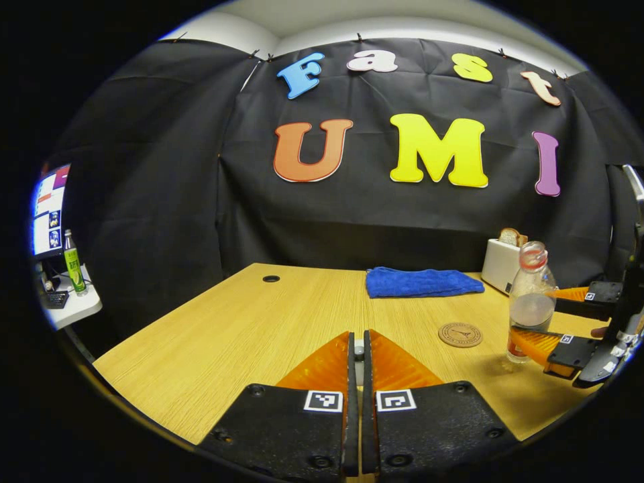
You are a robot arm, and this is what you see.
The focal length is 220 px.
> Tell me the distance between the camera and the spot at pixel (332,337). Give it in centimeters. Round it. Number only.
32
> What's the camera's distance to the spot at pixel (191,215) (centimeters)? Round it. Number only.
66
> What's the z-distance of the spot at pixel (362,272) from the camera (centimeters)? Round it. Number only.
65
> Guess how far the spot at pixel (392,244) is from the lens. Give it in centimeters. Round it. Number only.
62
> Give the depth of the spot at pixel (488,117) relative to the camera. Give it in centimeters. Round it. Number only.
43
